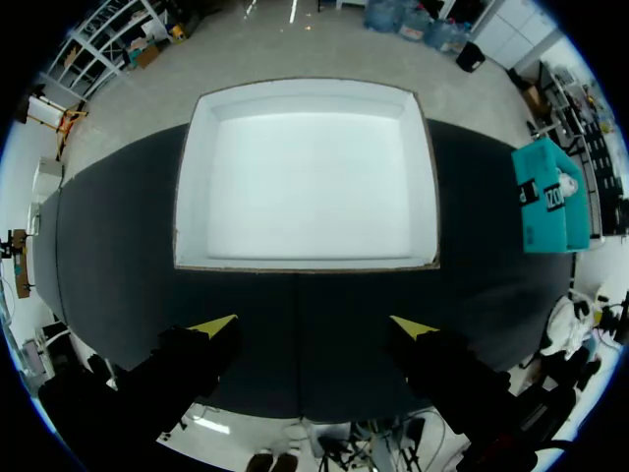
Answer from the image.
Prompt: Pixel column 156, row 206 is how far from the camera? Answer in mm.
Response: approx. 354 mm

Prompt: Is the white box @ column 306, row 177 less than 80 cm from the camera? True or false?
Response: true

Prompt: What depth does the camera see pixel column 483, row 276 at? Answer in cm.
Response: approx. 34.9 cm

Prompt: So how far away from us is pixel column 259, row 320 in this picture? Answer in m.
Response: approx. 0.351 m

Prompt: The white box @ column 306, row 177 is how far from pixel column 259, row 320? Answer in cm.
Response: approx. 26.9 cm

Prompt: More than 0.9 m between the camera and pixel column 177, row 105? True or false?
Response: false

